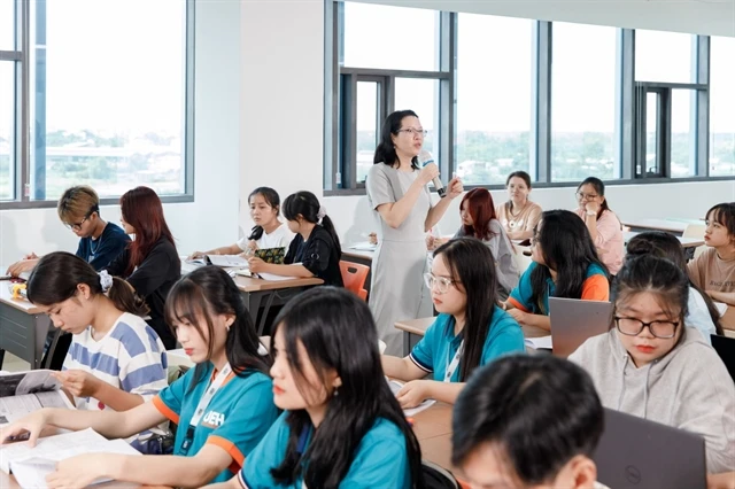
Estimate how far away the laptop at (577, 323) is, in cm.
293.2
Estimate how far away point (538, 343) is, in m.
3.234
